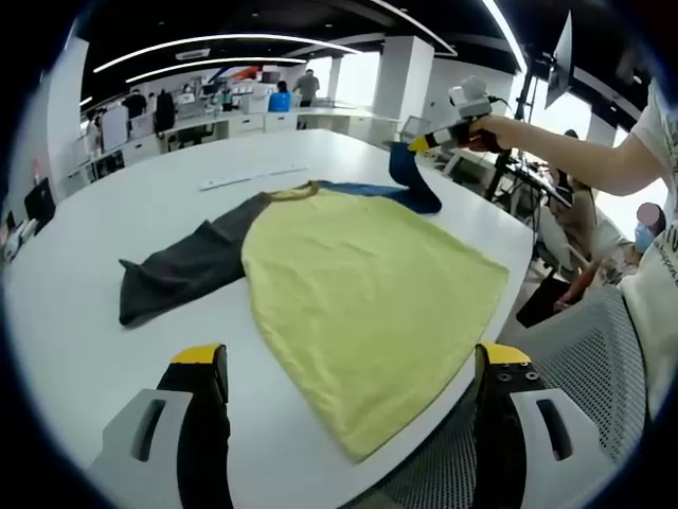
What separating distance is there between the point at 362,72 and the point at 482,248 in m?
5.630

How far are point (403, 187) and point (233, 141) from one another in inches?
29.93

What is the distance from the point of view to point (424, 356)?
20.3 cm

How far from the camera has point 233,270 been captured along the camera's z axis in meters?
0.258

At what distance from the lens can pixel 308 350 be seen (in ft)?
0.648

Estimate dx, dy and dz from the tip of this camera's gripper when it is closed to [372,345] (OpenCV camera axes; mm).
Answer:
(26, 41, 85)

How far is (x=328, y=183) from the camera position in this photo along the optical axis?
485 millimetres

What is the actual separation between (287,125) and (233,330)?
2543 millimetres

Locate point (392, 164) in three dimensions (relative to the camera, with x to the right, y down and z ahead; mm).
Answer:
(94, -185, 444)

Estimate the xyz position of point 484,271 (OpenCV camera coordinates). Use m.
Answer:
(0.228, 0.033, 0.325)

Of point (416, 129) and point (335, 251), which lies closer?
point (335, 251)

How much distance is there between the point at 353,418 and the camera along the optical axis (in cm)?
15.0

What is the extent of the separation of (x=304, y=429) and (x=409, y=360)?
0.120 metres

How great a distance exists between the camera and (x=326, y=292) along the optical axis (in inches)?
10.00

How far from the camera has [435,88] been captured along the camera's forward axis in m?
3.563

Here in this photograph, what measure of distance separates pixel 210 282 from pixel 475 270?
0.385 meters

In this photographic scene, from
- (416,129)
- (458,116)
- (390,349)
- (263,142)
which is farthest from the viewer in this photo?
(458,116)

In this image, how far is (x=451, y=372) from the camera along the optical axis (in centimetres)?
18.9

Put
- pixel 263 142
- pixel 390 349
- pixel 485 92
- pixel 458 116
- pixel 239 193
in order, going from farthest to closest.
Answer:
pixel 458 116 → pixel 263 142 → pixel 239 193 → pixel 485 92 → pixel 390 349

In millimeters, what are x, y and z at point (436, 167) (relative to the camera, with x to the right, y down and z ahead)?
(1069, -1027, 2423)

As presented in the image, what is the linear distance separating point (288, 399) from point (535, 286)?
1967 mm

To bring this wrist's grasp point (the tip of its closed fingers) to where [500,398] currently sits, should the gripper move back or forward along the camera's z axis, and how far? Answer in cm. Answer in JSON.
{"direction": "back", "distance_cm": 7.1}

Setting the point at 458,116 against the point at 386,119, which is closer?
the point at 386,119

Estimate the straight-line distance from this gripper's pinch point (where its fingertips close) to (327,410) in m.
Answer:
0.089

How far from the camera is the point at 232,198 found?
1.334ft

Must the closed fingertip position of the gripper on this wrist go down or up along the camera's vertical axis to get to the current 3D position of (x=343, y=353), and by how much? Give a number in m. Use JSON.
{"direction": "down", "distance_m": 0.046}

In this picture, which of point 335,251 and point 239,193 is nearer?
point 335,251
